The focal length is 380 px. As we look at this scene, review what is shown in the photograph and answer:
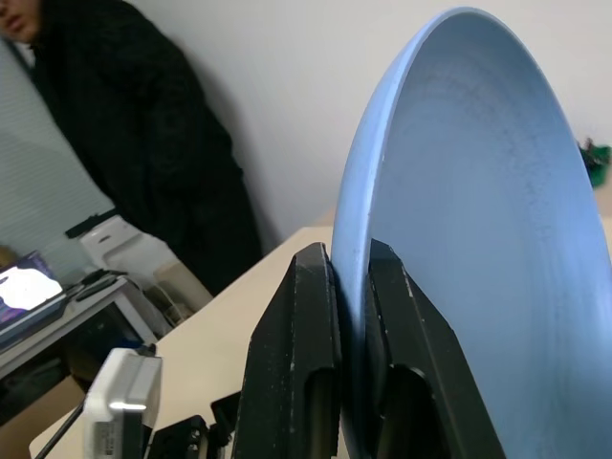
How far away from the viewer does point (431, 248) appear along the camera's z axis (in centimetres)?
13.6

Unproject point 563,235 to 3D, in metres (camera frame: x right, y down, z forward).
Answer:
(0.135, 0.003, 0.194)

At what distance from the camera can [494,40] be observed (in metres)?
0.14

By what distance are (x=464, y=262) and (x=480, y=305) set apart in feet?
0.08

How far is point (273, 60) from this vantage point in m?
0.84

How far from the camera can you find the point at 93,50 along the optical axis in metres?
0.86

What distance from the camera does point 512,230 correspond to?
7.18 inches

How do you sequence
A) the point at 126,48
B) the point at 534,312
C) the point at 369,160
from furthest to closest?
the point at 126,48
the point at 534,312
the point at 369,160

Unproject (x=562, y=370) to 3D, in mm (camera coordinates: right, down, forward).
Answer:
(124, 67, 178)

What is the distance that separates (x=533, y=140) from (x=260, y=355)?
17.9 centimetres

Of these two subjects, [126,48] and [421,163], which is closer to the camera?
[421,163]

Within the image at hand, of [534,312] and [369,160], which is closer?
[369,160]

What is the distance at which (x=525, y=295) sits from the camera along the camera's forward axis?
0.609ft

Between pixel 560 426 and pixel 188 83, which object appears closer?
pixel 560 426

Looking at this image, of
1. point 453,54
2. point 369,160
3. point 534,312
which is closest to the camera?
point 369,160

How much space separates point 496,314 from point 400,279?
0.406 feet

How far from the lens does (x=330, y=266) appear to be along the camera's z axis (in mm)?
78

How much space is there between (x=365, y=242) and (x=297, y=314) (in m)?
0.02

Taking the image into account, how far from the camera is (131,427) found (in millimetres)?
182

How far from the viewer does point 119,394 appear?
0.606ft

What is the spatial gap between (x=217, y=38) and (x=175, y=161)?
0.32 metres

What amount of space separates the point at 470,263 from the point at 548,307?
6.7 cm

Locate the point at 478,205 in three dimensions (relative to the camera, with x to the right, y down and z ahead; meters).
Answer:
(0.076, -0.011, 0.163)
